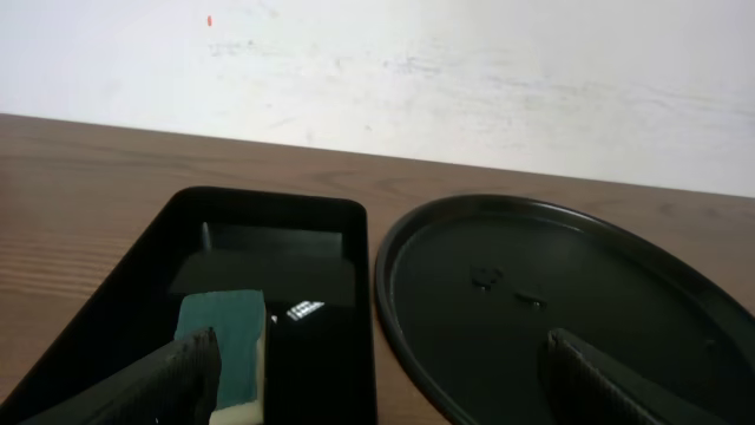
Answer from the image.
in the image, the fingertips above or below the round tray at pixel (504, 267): below
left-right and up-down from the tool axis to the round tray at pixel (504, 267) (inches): 5 to the right; 6 down
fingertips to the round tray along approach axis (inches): 11
